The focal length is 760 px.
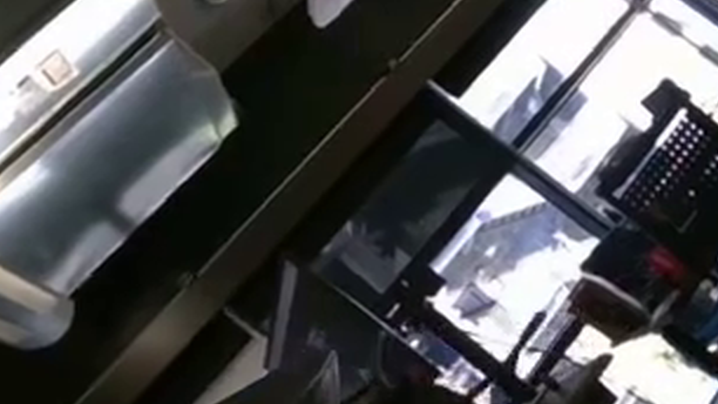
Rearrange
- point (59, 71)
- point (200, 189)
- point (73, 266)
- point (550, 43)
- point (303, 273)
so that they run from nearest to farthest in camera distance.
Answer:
1. point (303, 273)
2. point (59, 71)
3. point (73, 266)
4. point (200, 189)
5. point (550, 43)

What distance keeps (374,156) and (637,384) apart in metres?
1.627

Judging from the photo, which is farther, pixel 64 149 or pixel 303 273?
pixel 64 149

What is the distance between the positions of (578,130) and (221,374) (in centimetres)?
206.4

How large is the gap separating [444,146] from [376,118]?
363 millimetres

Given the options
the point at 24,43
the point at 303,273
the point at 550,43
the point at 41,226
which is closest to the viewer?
the point at 303,273

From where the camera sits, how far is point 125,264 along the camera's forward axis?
139.53 inches

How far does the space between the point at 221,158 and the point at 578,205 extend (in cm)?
169.6

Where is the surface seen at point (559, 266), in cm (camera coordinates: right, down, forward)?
(95.7, 30.6, 352.7)

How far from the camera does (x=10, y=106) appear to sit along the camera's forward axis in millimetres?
2629

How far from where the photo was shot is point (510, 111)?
3789 mm

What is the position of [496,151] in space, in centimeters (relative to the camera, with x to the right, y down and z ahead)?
(68.2, -24.7, 371.8)

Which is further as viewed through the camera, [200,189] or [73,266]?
[200,189]

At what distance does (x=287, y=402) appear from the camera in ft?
0.281

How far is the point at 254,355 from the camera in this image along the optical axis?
3542mm

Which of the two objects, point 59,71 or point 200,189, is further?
point 200,189

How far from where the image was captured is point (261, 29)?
12.519 ft

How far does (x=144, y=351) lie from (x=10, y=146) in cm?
110.2

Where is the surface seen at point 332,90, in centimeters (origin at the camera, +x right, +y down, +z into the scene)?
(-11.3, -52.6, 372.9)

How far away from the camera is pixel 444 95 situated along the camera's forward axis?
377.6 centimetres

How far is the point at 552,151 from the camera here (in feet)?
12.173

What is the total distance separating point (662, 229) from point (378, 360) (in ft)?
5.100

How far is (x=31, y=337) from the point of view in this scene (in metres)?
2.706
